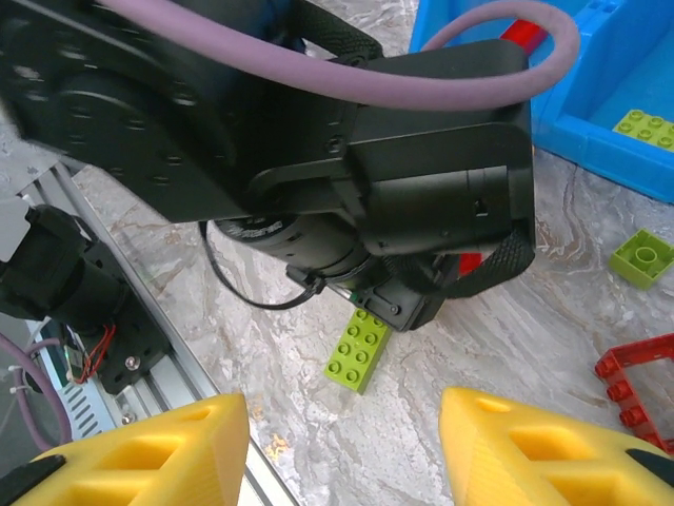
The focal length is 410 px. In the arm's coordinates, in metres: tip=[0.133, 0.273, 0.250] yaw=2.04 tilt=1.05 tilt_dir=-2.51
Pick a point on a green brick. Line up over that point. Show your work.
Green brick: at (354, 358)
Spot straight below the gripper: (436, 484)
Gap right in the image ≈ -0.050 m
Gap up in the image ≈ 0.086 m
Image right, in the arm's axes = (cos(yaw), sin(yaw)) = (cos(2.04), sin(2.04)) = (-0.452, 0.892)
Image up, in the arm's axes = (-sin(yaw), cos(yaw)) = (-0.892, -0.452)
Move = gap right × image right + gap up × image up = -0.050 × (-0.452, 0.892) + 0.086 × (-0.892, -0.452) = (-0.054, -0.083) m
Goal = tip + move = (0.133, 0.273) + (-0.054, -0.083) = (0.079, 0.190) m
Length of the move = √((-0.054)² + (-0.083)²) = 0.099 m
Lined up already (within 0.02 m)? 0.099 ≥ 0.02, so no
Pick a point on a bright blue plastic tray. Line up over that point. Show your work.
Bright blue plastic tray: at (623, 71)
Spot straight below the gripper: (436, 484)
Gap right in the image ≈ 0.223 m
Gap up in the image ≈ 0.327 m
Image right, in the arm's axes = (cos(yaw), sin(yaw)) = (cos(2.04), sin(2.04)) = (-0.452, 0.892)
Image up, in the arm's axes = (-sin(yaw), cos(yaw)) = (-0.892, -0.452)
Move = gap right × image right + gap up × image up = 0.223 × (-0.452, 0.892) + 0.327 × (-0.892, -0.452) = (-0.392, 0.051) m
Goal = tip + move = (0.133, 0.273) + (-0.392, 0.051) = (-0.259, 0.324) m
Length of the move = √((-0.392)² + 0.051²) = 0.395 m
Lined up already (within 0.02 m)? 0.395 ≥ 0.02, so no
